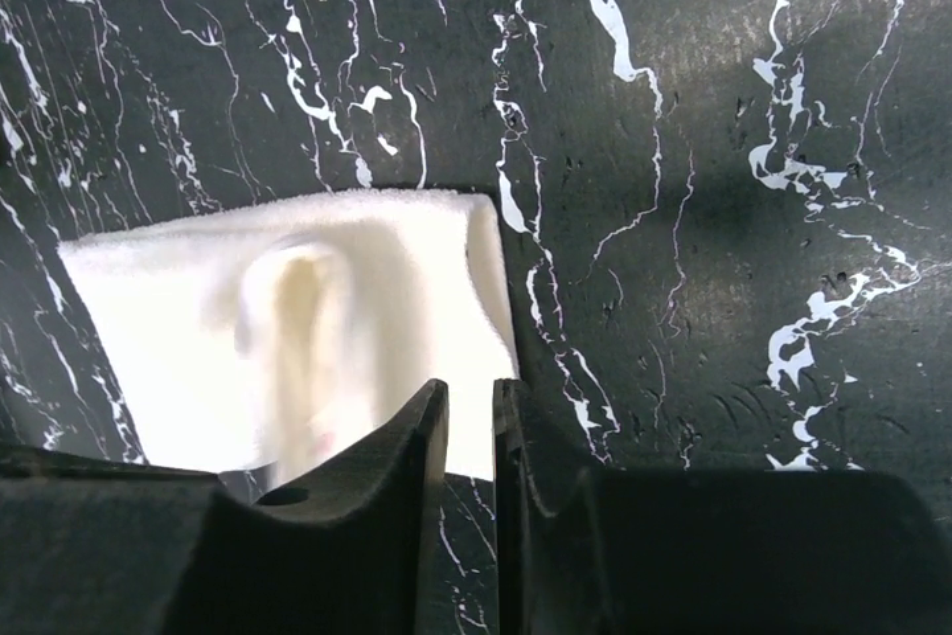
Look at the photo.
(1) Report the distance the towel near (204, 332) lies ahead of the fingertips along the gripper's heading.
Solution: 13 centimetres
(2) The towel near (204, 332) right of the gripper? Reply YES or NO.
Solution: NO
